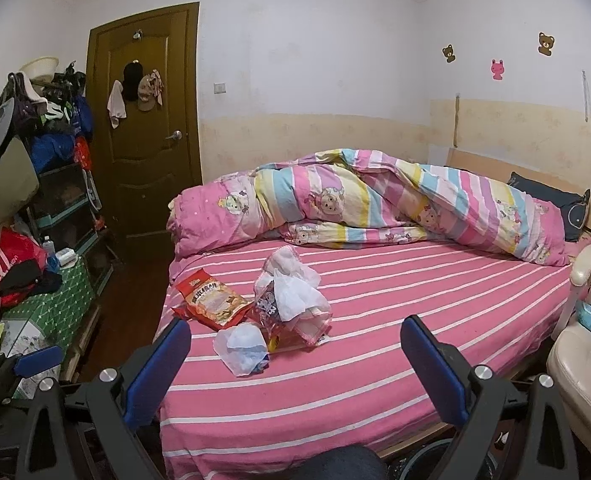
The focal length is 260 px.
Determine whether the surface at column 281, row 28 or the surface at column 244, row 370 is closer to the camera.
the surface at column 244, row 370
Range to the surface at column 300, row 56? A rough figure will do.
1.7 m
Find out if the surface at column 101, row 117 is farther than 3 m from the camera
no
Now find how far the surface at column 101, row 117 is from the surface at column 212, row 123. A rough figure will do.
0.9 m
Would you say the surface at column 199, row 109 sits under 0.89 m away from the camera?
no
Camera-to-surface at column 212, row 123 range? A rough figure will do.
1.7 m
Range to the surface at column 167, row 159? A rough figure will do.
1.7 m
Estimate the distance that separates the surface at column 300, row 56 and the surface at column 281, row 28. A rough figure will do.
0.3 m
